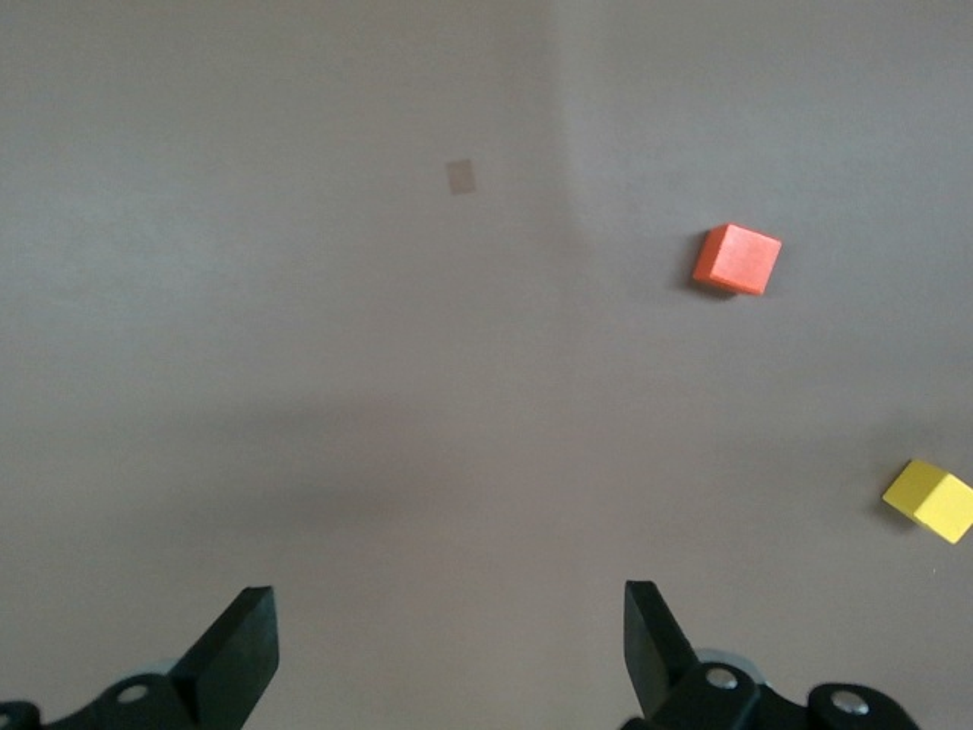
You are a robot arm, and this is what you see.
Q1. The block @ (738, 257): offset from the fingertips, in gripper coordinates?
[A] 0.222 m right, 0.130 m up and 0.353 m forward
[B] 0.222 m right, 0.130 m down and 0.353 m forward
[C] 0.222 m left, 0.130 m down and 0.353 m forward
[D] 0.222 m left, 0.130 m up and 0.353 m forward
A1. [A]

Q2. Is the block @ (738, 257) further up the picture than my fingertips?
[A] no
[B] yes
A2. [B]

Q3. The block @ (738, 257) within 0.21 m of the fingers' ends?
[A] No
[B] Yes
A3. [A]

